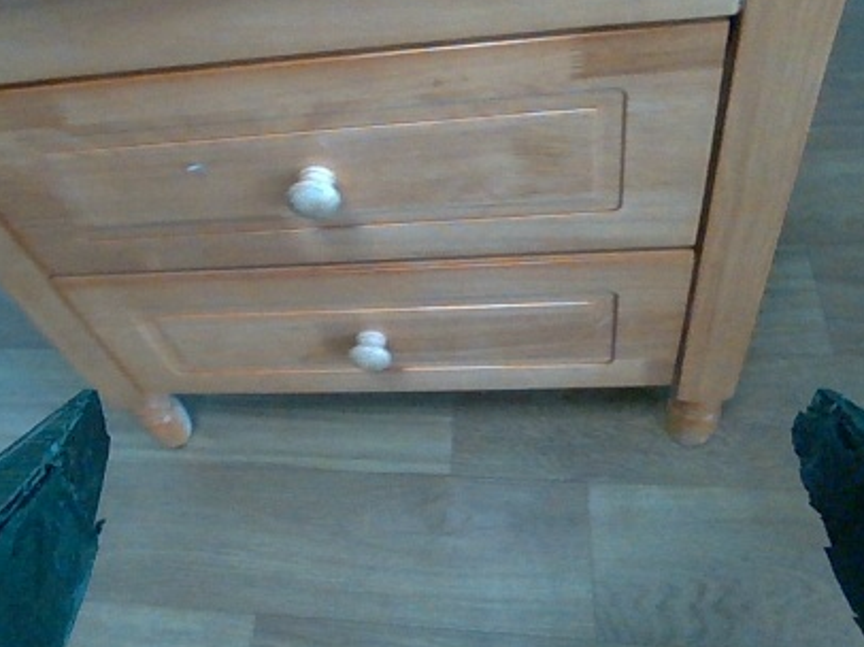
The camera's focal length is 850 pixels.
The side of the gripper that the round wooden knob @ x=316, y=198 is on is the left.
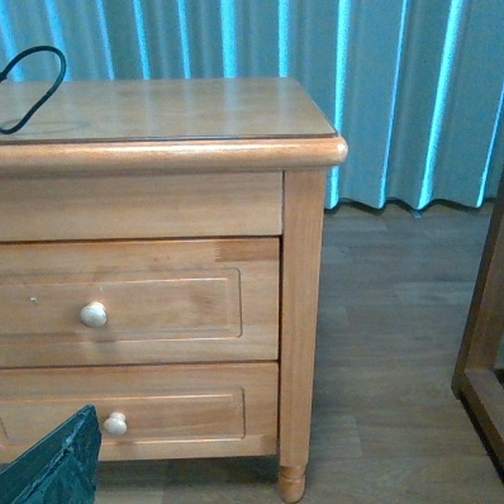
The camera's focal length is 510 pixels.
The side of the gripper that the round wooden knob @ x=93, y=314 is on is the left.
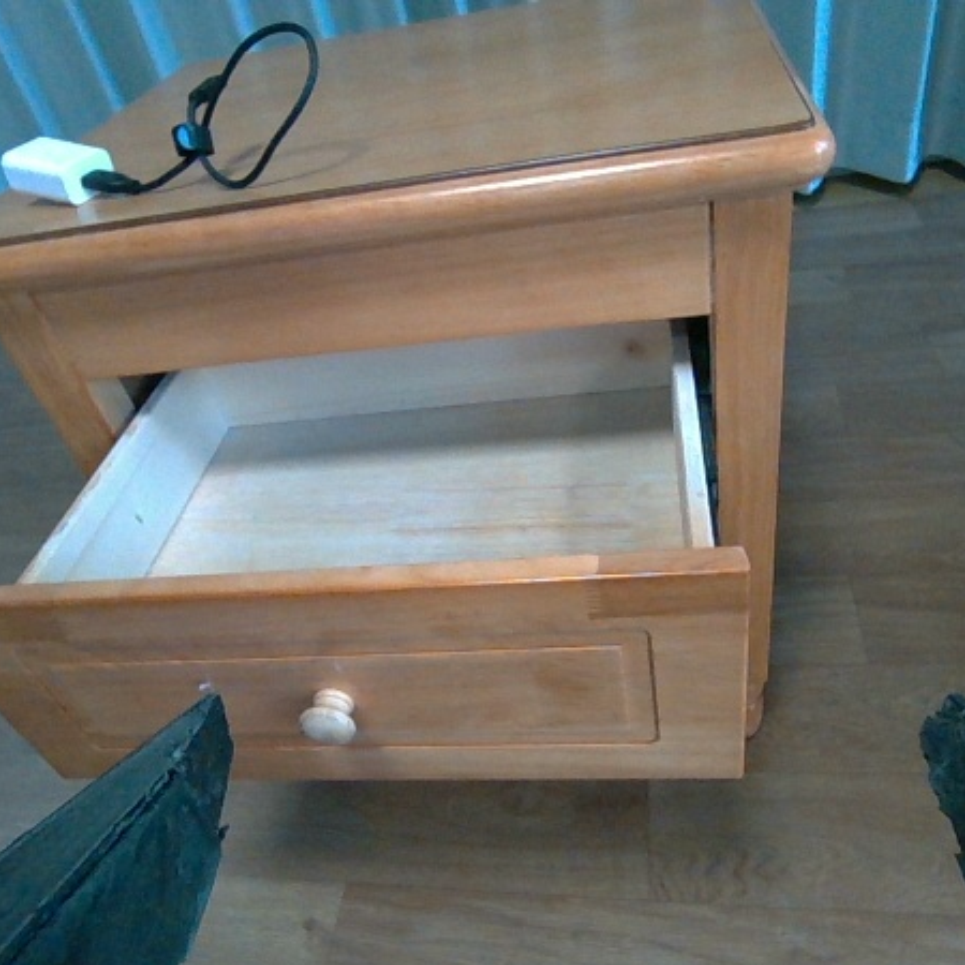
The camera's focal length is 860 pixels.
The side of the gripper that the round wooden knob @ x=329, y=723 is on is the left.
